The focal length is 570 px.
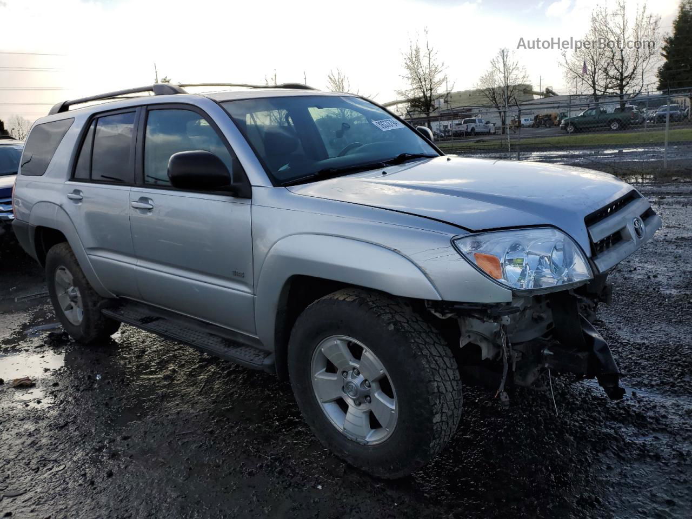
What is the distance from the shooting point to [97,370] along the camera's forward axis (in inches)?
171

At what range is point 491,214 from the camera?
2.44m

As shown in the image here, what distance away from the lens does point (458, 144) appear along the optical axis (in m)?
28.7

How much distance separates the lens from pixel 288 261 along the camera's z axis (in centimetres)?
278

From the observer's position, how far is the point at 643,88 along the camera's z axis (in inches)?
1554

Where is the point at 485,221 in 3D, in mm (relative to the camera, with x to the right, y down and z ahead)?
(587, -158, 2385)

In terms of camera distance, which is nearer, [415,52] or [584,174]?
[584,174]

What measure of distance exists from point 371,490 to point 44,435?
208cm

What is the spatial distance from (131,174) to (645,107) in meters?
24.0

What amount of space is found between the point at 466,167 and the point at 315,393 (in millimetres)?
1562

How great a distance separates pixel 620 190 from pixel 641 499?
5.10ft

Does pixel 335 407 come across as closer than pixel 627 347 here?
Yes

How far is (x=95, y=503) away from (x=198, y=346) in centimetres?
96

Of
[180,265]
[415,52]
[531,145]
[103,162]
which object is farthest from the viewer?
[415,52]

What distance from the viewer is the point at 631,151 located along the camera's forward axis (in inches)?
730

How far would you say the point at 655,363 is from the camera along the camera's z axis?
3686mm

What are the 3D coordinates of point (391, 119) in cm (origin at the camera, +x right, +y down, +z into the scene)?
(34, -105, 426)

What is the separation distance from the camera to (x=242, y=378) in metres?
3.99

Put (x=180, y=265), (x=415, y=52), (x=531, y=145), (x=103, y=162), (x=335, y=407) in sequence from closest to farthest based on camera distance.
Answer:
1. (x=335, y=407)
2. (x=180, y=265)
3. (x=103, y=162)
4. (x=531, y=145)
5. (x=415, y=52)

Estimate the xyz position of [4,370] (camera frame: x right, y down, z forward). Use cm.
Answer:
(-271, 88, 451)

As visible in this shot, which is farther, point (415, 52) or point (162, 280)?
point (415, 52)

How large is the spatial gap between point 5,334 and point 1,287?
7.30 feet

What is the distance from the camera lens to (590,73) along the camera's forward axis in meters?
44.1
